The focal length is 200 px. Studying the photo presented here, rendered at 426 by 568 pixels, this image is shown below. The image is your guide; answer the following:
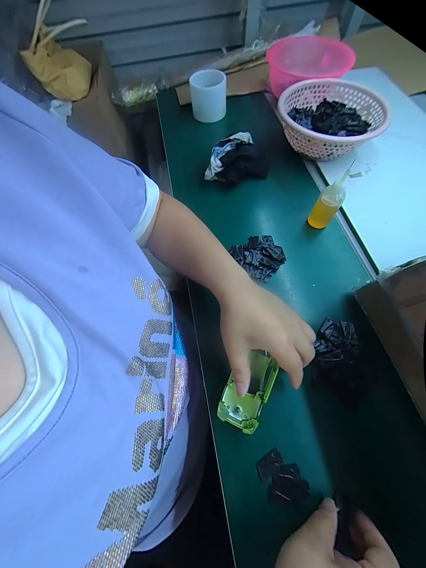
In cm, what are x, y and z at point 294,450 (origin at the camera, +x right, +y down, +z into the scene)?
(10.2, 20.8, 25.3)

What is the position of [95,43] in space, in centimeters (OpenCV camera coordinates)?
(-36.4, -74.2, 62.4)

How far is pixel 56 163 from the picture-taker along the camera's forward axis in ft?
0.518

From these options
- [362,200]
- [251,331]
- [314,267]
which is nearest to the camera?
[251,331]

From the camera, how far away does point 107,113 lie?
1.848ft

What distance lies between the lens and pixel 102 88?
0.580 metres

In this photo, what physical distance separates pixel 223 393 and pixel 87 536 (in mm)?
172

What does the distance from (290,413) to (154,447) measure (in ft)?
0.591

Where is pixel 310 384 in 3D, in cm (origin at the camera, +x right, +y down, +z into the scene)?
(13.4, 13.8, 27.8)

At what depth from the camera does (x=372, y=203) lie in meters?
0.486

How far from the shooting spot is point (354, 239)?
367mm

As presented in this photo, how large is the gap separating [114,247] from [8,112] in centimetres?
10.9

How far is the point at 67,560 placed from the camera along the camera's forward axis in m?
0.124

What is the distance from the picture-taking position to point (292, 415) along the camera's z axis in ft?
0.883

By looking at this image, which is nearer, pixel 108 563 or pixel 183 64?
pixel 108 563

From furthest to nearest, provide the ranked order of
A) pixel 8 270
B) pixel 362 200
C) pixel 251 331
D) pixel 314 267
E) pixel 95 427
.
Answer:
pixel 362 200
pixel 314 267
pixel 251 331
pixel 95 427
pixel 8 270

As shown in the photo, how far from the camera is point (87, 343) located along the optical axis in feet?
0.542

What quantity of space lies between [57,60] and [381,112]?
2.467 feet

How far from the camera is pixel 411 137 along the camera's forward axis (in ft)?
1.467

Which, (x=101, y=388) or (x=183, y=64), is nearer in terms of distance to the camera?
(x=101, y=388)

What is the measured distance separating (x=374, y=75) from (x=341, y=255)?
533 mm

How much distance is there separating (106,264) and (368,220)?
62.1cm

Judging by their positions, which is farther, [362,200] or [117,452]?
[362,200]
